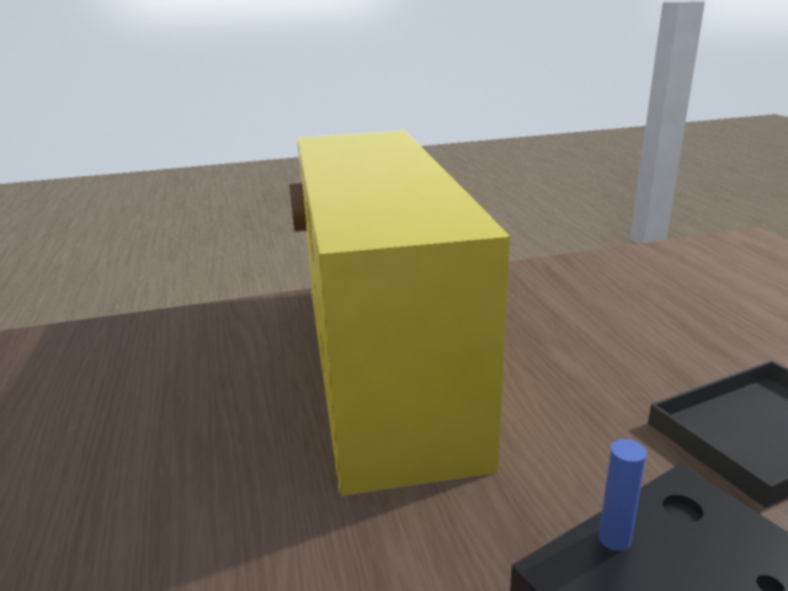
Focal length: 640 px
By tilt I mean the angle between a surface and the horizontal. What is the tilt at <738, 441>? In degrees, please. 0°
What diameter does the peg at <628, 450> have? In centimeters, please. 1 centimeter
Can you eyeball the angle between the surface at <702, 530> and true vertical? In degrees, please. 90°
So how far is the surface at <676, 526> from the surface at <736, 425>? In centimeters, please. 11 centimeters
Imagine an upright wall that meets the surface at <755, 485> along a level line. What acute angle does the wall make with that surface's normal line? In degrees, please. 89°
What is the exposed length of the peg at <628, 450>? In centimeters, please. 4 centimeters
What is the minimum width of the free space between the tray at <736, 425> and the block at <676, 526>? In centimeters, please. 3 centimeters
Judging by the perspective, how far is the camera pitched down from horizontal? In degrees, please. 26°
